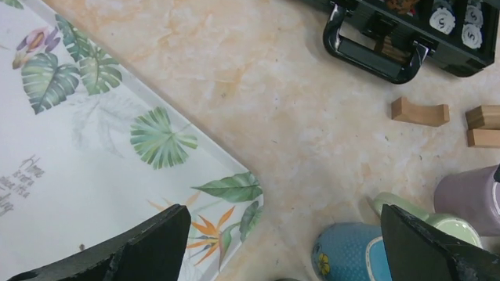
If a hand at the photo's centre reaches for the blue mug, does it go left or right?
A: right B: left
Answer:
A
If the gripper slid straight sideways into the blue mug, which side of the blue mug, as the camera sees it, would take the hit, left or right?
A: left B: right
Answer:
A
